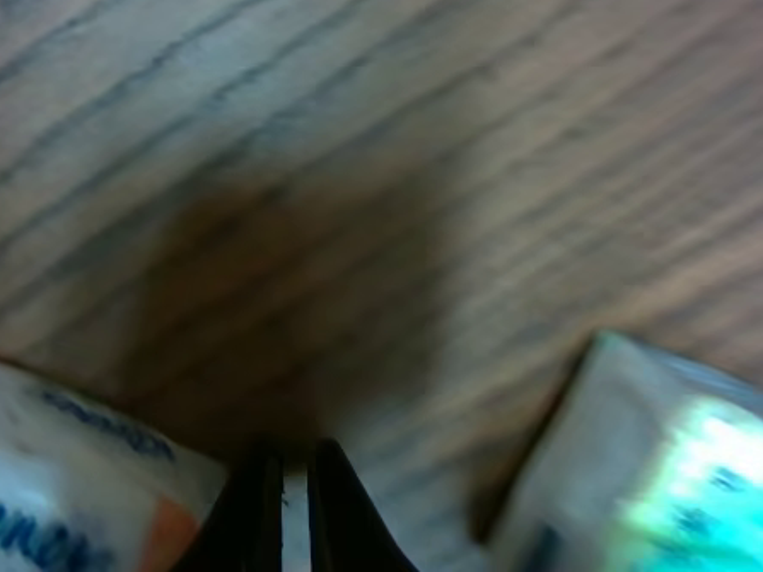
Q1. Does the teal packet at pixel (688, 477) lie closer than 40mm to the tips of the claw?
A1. no

